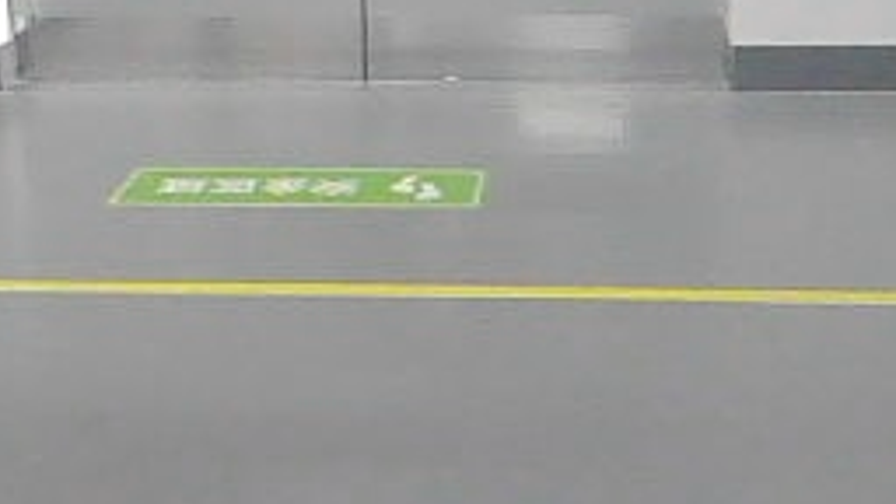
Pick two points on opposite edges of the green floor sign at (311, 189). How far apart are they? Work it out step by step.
Actual size: about 71.6 cm
Opposite edges: (117, 189), (481, 189)
Size in pixels = 481 - 117 = 364 px
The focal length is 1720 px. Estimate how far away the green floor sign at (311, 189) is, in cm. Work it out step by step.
Distance = focal length * actual size / size in pixels = 1720 * 71.6 / 364 = 338.3 cm
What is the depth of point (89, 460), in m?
2.263
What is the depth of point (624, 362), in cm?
251.3
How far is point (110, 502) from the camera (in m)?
2.142
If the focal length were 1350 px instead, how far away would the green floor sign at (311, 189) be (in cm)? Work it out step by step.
Distance = focal length * actual size / size in pixels = 1350 * 71.6 / 364 = 265.5 cm
